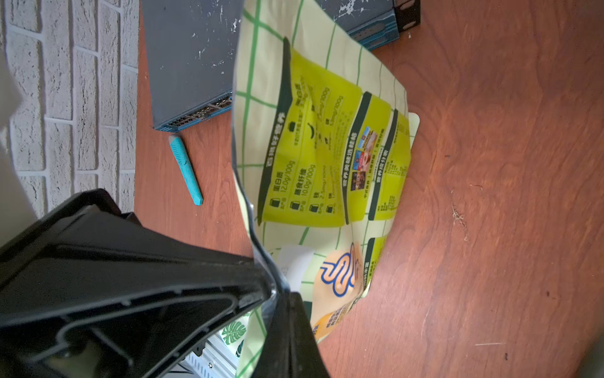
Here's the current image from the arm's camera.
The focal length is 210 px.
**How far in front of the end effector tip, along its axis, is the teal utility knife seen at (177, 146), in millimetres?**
Approx. 363 millimetres.

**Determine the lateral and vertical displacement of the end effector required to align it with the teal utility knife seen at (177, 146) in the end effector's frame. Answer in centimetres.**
24.0 centimetres left, then 4.1 centimetres down.

